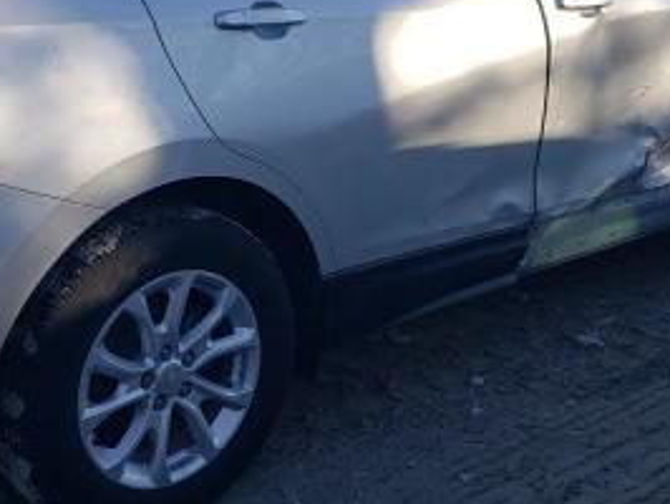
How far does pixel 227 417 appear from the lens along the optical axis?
10.7 feet

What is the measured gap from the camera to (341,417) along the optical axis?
381 cm

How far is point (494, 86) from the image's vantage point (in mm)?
3630

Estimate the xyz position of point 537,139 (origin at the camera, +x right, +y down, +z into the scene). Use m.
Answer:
(0.58, -0.32, 3.82)

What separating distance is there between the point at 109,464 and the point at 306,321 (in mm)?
680

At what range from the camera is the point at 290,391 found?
3.98 metres

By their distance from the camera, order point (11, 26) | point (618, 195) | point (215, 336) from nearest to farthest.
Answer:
point (11, 26) → point (215, 336) → point (618, 195)

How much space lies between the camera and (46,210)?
8.95ft

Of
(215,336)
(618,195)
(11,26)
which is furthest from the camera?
(618,195)

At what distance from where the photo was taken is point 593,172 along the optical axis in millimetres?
4074

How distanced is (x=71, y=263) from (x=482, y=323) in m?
1.96

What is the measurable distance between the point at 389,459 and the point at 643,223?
1326 mm

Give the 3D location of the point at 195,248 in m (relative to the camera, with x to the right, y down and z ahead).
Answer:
(-0.32, -0.01, 3.01)

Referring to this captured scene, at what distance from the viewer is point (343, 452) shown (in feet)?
11.8

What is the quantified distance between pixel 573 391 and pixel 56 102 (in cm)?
192

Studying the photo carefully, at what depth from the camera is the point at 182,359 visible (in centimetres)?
310

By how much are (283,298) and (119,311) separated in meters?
0.47

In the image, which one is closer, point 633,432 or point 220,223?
point 220,223

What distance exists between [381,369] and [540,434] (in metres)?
0.61

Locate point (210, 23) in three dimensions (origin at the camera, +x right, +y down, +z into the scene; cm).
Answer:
(-28, -52, 298)

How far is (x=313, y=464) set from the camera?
354 cm

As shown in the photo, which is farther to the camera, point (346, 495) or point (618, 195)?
point (618, 195)

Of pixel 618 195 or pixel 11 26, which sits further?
pixel 618 195
